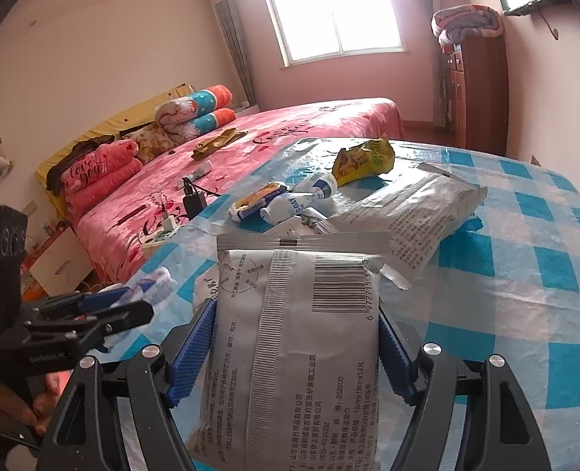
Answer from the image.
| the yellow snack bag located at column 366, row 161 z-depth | 299 millimetres |
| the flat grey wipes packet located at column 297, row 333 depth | 92 millimetres |
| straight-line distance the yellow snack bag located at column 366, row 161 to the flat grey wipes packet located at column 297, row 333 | 267 millimetres |
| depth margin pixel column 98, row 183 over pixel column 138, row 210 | 435 millimetres |
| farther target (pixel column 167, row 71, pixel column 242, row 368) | pixel column 167, row 71 |
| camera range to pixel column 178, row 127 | 1824 millimetres |
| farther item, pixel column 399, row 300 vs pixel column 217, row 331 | pixel column 399, row 300 |
